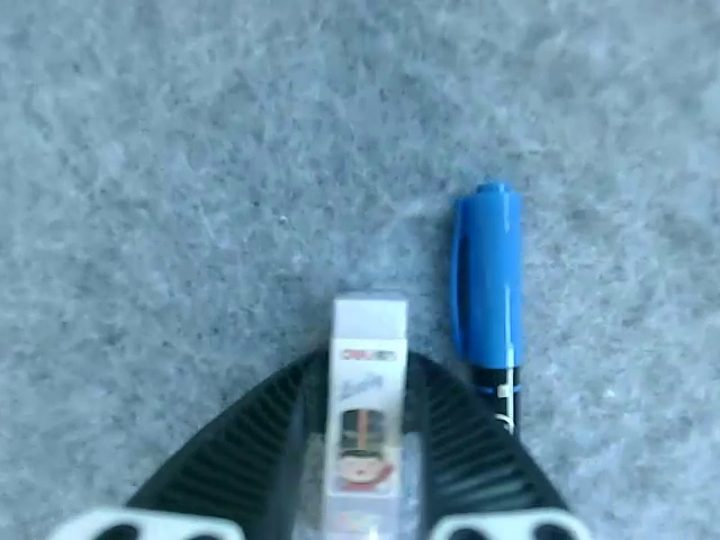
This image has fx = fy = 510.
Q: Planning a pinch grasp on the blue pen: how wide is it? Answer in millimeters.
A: 16
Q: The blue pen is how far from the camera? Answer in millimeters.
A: 111
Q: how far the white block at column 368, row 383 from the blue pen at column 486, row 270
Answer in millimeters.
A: 35
